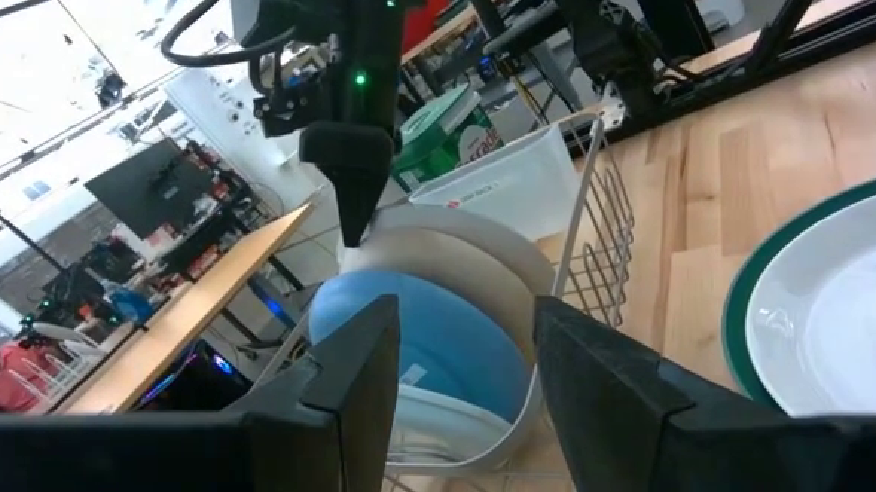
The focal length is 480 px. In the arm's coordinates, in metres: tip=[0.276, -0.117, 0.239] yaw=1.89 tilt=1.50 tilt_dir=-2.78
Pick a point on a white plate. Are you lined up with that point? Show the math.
White plate: pixel (821, 314)
Where the gripper would land if lowered vertically: below the picture
Offset right in the picture: about 0.146 m
Offset up in the picture: about 0.164 m
Picture right, in the arm's axes = (cos(yaw), sin(yaw)) = (cos(1.89), sin(1.89)) = (-0.314, 0.949)
Picture up, in the arm's axes = (-sin(yaw), cos(yaw)) = (-0.949, -0.314)
Move = offset right * picture right + offset up * picture up = 0.146 * (-0.314, 0.949) + 0.164 * (-0.949, -0.314) = (-0.201, 0.087) m
Goal = tip + move = (0.276, -0.117) + (-0.201, 0.087) = (0.075, -0.030) m
Distance to move = sqrt((-0.201)^2 + 0.087^2) = 0.219 m
Lined up (within 0.02 m)? 0.219 >= 0.02, so no
